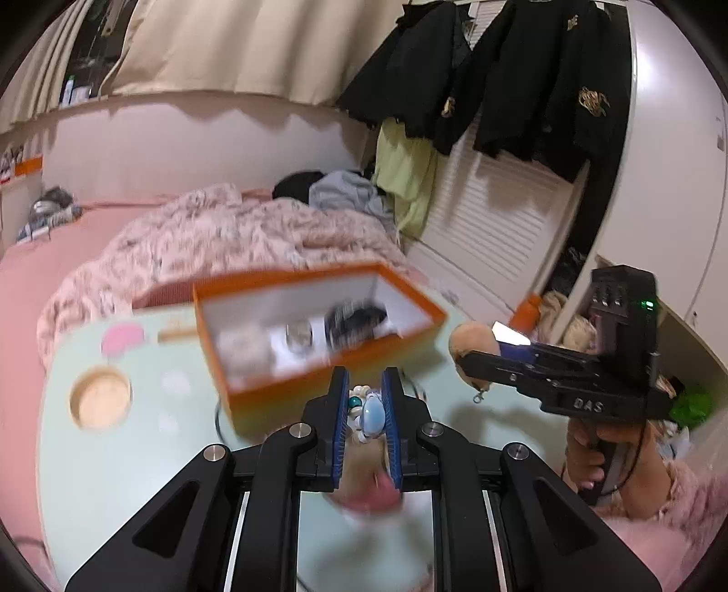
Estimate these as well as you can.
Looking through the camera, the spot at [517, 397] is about 31.2 cm away.
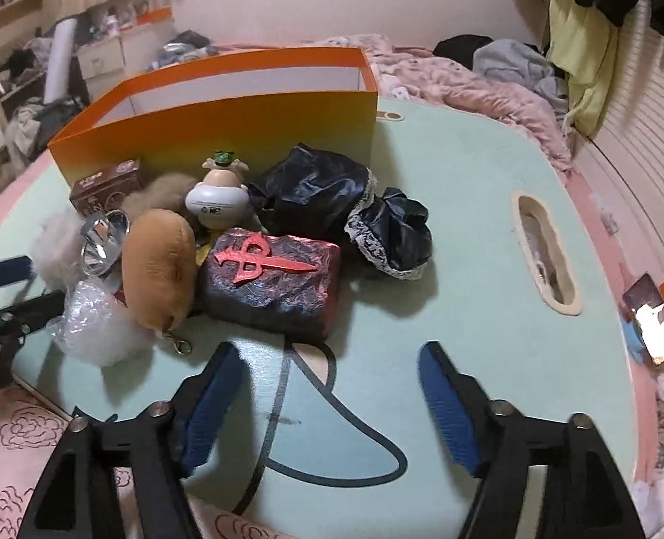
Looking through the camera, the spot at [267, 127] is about 17.9 cm away.
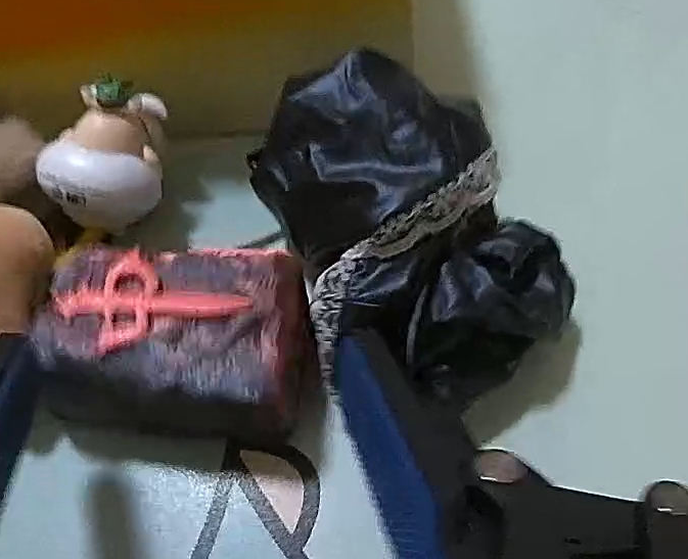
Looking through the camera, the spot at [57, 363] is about 13.0 cm away.
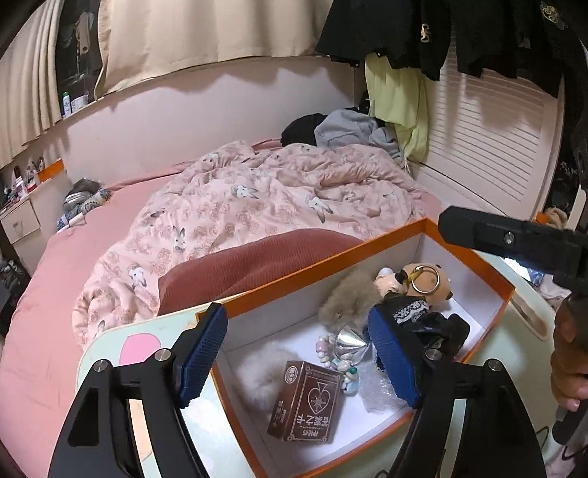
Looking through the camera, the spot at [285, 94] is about 105.2 cm away.
